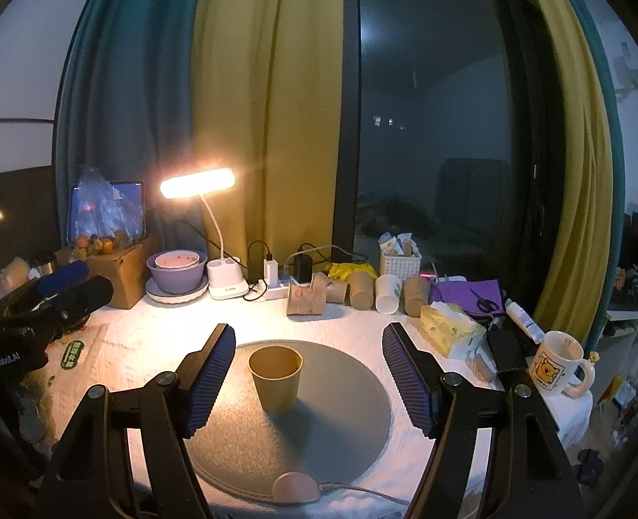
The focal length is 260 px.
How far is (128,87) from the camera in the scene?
0.46 metres

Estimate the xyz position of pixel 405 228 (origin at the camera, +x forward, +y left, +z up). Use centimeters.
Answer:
(80.6, -27.9, 9.9)

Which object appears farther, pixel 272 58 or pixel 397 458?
pixel 272 58

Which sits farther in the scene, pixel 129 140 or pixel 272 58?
pixel 129 140

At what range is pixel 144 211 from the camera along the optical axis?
0.60 metres

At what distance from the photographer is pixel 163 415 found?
0.05 metres

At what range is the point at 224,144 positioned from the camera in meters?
0.54

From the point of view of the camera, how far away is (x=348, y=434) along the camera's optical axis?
0.28 m

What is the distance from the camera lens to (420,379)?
0.245ft

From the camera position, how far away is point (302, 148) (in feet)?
1.92

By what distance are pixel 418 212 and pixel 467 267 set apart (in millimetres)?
372

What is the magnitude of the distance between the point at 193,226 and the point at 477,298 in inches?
30.02

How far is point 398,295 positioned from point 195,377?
1.847 feet

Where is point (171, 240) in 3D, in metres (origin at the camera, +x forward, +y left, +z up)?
(0.686, 0.439, 0.058)

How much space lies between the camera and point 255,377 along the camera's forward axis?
11.22 inches

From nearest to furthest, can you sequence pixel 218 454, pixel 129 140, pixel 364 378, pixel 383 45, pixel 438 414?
1. pixel 438 414
2. pixel 218 454
3. pixel 364 378
4. pixel 129 140
5. pixel 383 45

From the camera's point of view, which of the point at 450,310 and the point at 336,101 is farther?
the point at 336,101

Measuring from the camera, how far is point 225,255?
66.7cm

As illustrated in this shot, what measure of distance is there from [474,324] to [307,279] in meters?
0.42

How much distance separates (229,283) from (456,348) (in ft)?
1.83

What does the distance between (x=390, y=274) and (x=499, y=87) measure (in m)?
0.99

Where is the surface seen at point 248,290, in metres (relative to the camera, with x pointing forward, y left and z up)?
(0.657, 0.183, -0.079)

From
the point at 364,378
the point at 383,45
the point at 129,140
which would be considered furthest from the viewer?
the point at 383,45
